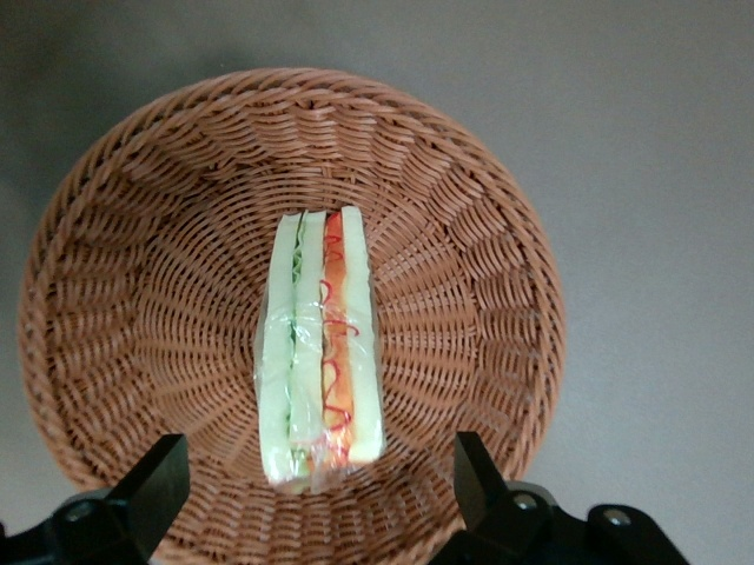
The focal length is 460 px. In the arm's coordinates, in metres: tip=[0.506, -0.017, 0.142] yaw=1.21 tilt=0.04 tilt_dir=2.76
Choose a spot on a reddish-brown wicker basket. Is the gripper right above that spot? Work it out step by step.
Reddish-brown wicker basket: at (471, 236)
Going straight down, the gripper lands at: (350, 409)
Offset right in the image ~ 0.066 m
Offset up in the image ~ 0.069 m
Image right, in the arm's axes = (cos(yaw), sin(yaw)) = (cos(1.21), sin(1.21)) = (0.353, 0.936)
Image up, in the arm's axes = (-sin(yaw), cos(yaw)) = (-0.936, 0.353)
Move = offset right * image right + offset up * image up = 0.066 * (0.353, 0.936) + 0.069 * (-0.936, 0.353) = (-0.041, 0.086) m
New position = tip + move = (0.506, -0.017) + (-0.041, 0.086) = (0.465, 0.069) m
Length of the move = sqrt((-0.041)**2 + 0.086**2) = 0.095 m
Lined up (within 0.02 m)? 0.095 >= 0.02, so no
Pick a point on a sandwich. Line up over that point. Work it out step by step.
Sandwich: at (318, 347)
Going straight down, the gripper lands at: (350, 409)
Offset right in the image ~ -0.014 m
Offset up in the image ~ 0.021 m
Image right, in the arm's axes = (cos(yaw), sin(yaw)) = (cos(1.21), sin(1.21)) = (0.353, 0.936)
Image up, in the arm's axes = (-sin(yaw), cos(yaw)) = (-0.936, 0.353)
Move = offset right * image right + offset up * image up = -0.014 * (0.353, 0.936) + 0.021 * (-0.936, 0.353) = (-0.025, -0.006) m
New position = tip + move = (0.506, -0.017) + (-0.025, -0.006) = (0.481, -0.023) m
Length of the move = sqrt((-0.025)**2 + (-0.006)**2) = 0.026 m
Already lined up (within 0.02 m)? 0.026 >= 0.02, so no
